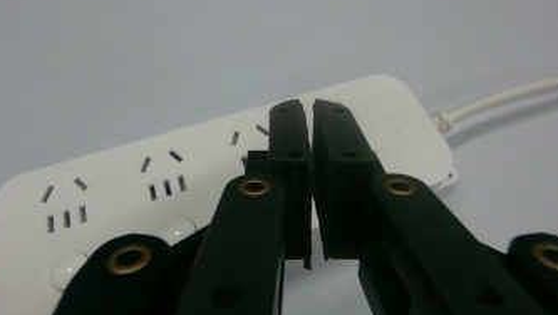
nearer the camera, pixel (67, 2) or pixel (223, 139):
Pixel (223, 139).
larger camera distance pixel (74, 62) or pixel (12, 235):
Pixel (74, 62).
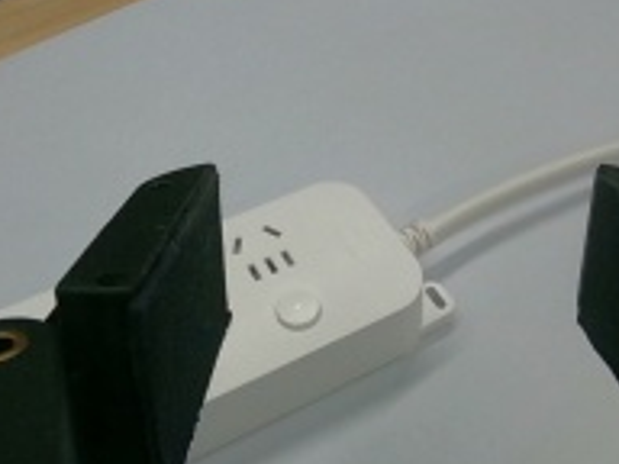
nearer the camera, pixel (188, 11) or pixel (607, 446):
Pixel (607, 446).
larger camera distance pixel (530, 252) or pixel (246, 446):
Pixel (530, 252).
